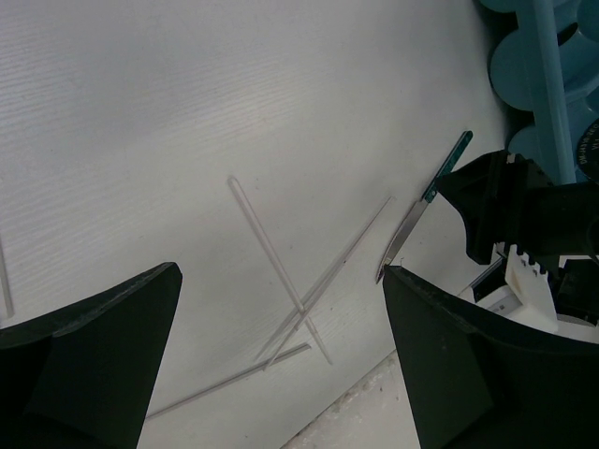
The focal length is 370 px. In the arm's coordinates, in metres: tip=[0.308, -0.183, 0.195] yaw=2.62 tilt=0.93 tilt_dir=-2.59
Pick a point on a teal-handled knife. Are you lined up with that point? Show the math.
Teal-handled knife: at (406, 226)
Where the gripper would land if it went straight down: (172, 232)
Error right in the picture ≈ 0.269 m
Error up in the picture ≈ -0.006 m
Picture right, in the arm's axes = (cos(yaw), sin(yaw)) = (cos(2.62), sin(2.62)) = (-0.867, 0.498)
Picture up, in the arm's axes = (-sin(yaw), cos(yaw)) = (-0.498, -0.867)
Move = error right · picture right + error up · picture up = 0.269 · (-0.867, 0.498) + (-0.006) · (-0.498, -0.867) = (-0.230, 0.139) m
New position = tip + move = (0.308, -0.183) + (-0.230, 0.139) = (0.078, -0.044) m
Length of the move = √((-0.230)² + 0.139²) = 0.269 m
Lined up (within 0.02 m)? 0.269 ≥ 0.02, so no
